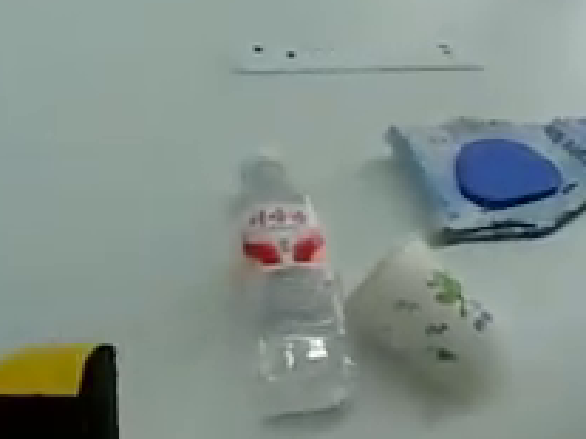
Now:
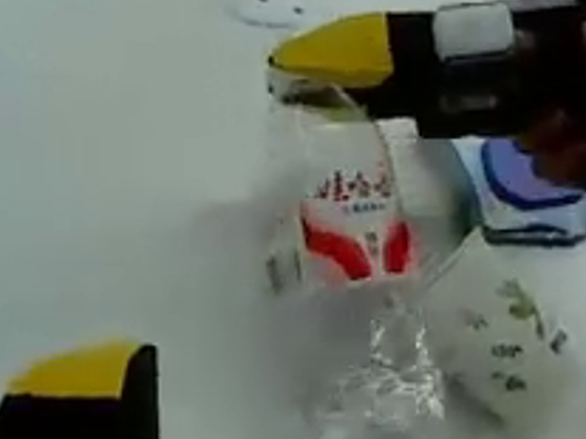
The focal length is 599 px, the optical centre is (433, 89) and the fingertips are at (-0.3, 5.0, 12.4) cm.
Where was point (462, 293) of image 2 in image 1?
[395, 284]
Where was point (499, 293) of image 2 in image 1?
[428, 282]
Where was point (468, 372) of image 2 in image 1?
[407, 348]
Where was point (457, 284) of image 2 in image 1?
[391, 277]
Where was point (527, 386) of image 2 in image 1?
[457, 359]
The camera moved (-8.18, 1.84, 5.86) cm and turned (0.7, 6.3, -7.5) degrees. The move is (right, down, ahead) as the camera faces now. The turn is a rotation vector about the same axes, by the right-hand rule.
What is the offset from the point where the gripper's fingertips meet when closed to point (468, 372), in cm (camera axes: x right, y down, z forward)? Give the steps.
Same point in image 1: (407, 348)
Lens distortion: large, but it mostly cancels out here
Without the rotation = (407, 348) rotated by (-0.7, -6.3, 7.5) degrees = (305, 350)
Disparity in x = 305 - 468 = -163 px
Pixels from centre = 305 - 433 = -128 px
Depth = (focal length × move right - pixels from centre × move ahead) / disparity = (599 × (-8.18) - (-128) × 5.86) / (-163) = (-4899.82 - (-750.08)) / (-163) = -4149.74 / (-163) = 25.5 cm
Right of the camera ≈ 1.6 cm
Down from the camera ≈ 13.1 cm
From the fingertips = (right, down, depth) - fingertips = (1.6, 13.1, 25.5) - (-0.3, 5.0, 12.4) = (1.9, 8.1, 13.1) cm
If I closed now, would that point be between the fingertips? no
